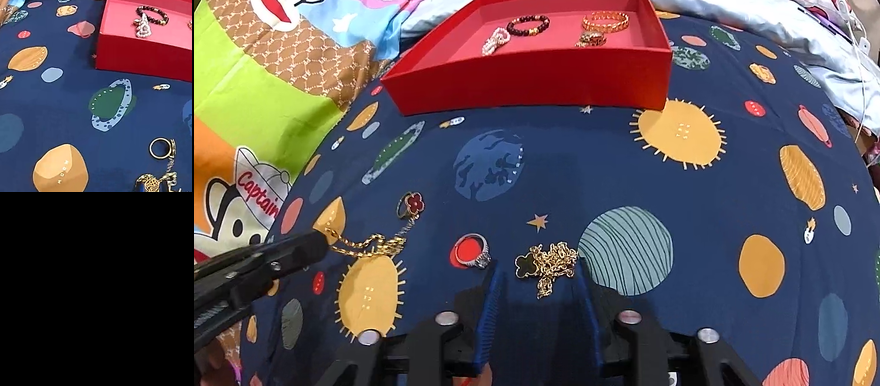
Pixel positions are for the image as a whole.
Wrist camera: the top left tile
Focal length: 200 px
The range from the camera to the spot at pixel column 92, row 1 is 0.378 m.
Seen from the camera, the navy planet-print sheet near column 20, row 105 lies at a depth of 0.198 m.
In this image, the depth of the spot at pixel column 161, row 138 is roughly 0.179 m.
From the viewpoint, the spot at pixel column 44, row 39 is farther than the spot at pixel column 109, row 94 by approximately 0.067 m.
Checking the spot at pixel column 69, row 37 against the spot at pixel column 35, row 77, the farther from the camera turns out to be the spot at pixel column 69, row 37.
The camera is separated from the spot at pixel column 10, row 57 by 0.252 m.
The vector from the spot at pixel column 44, row 39 to the navy planet-print sheet near column 20, row 105 has a length of 0.119 m.
